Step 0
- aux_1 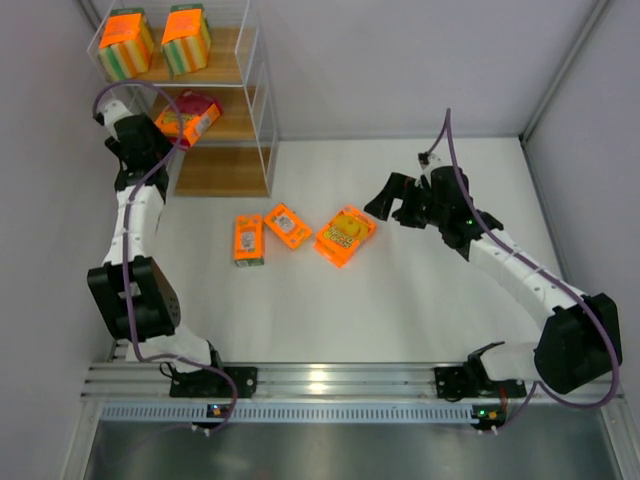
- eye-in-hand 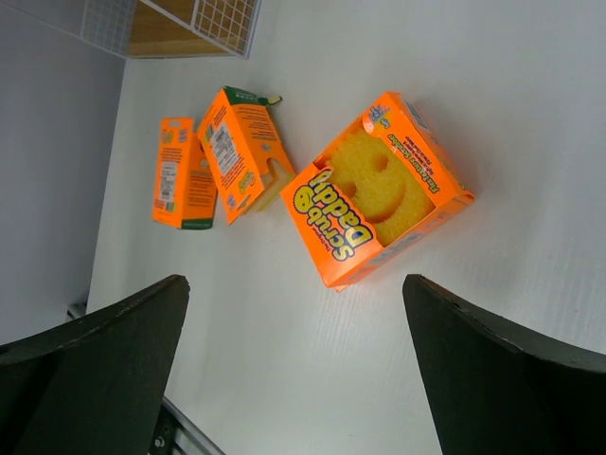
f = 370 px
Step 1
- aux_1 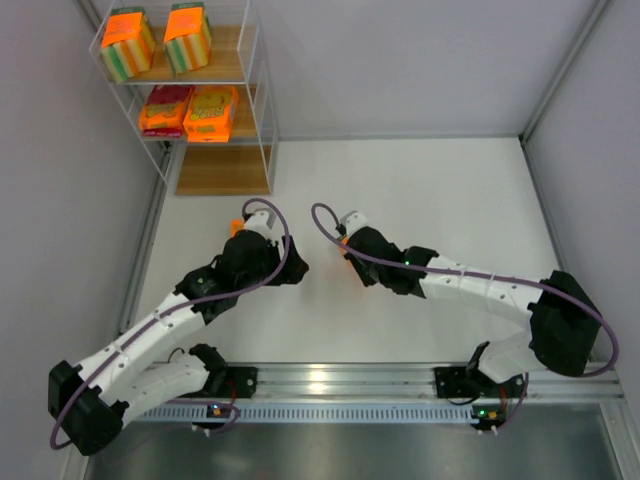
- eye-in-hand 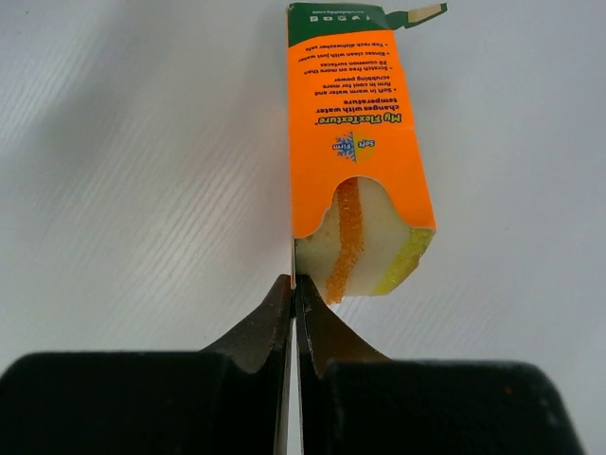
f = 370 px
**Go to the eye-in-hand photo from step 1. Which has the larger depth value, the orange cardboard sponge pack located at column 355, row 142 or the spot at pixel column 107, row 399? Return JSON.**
{"estimate": "orange cardboard sponge pack located at column 355, row 142"}

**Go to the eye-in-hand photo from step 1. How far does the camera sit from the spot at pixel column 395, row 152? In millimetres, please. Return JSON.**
{"estimate_mm": 130}

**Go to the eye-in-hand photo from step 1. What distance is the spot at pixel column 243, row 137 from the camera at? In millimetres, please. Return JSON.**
{"estimate_mm": 225}

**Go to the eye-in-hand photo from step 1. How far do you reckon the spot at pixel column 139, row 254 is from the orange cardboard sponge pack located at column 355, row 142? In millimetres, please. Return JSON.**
{"estimate_mm": 159}

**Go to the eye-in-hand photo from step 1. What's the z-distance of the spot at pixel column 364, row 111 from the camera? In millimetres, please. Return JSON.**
{"estimate_mm": 137}

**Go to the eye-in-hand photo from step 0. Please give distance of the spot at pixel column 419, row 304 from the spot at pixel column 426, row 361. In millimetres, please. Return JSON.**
{"estimate_mm": 19}

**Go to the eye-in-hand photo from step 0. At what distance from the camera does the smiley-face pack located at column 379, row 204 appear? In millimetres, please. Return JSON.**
{"estimate_mm": 293}

